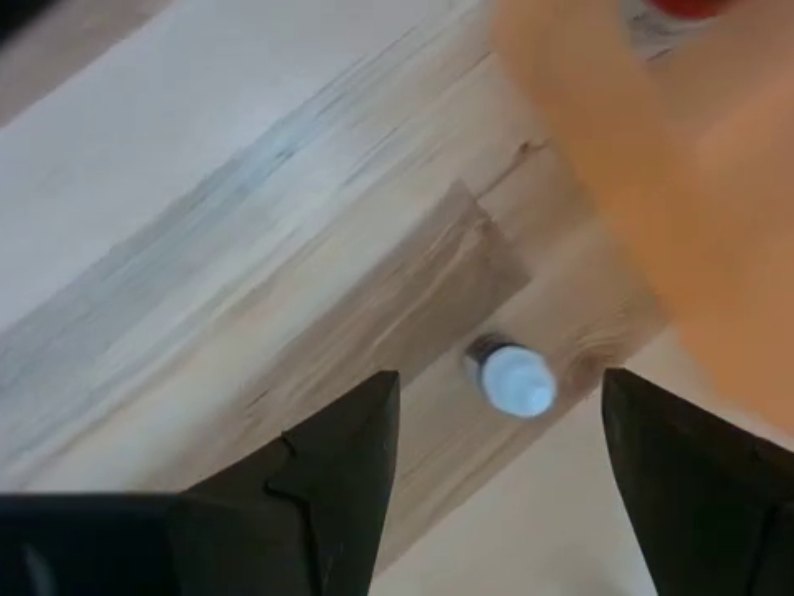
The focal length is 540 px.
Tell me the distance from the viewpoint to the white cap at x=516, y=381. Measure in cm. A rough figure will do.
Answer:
That's 14 centimeters.
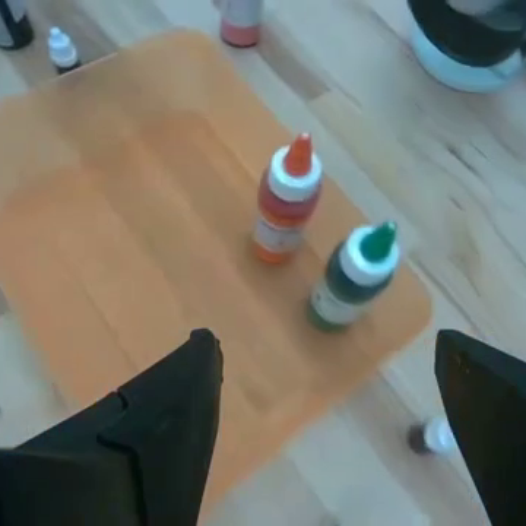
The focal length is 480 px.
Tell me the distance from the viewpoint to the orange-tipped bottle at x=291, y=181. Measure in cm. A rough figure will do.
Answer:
That's 25 centimeters.
